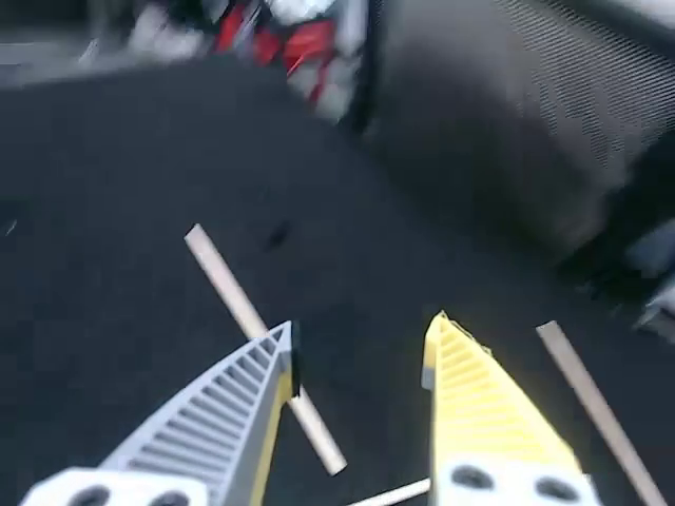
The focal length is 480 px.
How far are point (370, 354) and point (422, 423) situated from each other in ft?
0.173

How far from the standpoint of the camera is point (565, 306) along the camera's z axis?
413 millimetres

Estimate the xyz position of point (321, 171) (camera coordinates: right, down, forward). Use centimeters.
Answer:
(-0.5, -7.0, 43.9)

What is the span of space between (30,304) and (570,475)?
29.3cm

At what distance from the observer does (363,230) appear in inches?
15.84

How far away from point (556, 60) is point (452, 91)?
0.378ft

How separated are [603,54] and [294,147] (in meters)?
0.306

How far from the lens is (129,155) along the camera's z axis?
381mm

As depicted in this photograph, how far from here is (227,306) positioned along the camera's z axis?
0.317 meters

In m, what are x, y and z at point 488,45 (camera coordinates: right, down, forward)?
(0.173, -0.215, 0.514)

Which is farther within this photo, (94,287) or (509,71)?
(509,71)

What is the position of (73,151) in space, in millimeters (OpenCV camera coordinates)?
(-192, -73, 366)

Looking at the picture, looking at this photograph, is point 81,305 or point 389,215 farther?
point 389,215

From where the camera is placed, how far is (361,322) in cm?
33.8

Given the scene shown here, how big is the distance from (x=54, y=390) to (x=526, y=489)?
253 mm

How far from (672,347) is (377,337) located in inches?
11.24

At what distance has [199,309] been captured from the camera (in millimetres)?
309

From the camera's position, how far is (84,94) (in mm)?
412

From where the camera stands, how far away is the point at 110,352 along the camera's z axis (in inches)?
10.80

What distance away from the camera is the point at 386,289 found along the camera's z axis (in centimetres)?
36.5
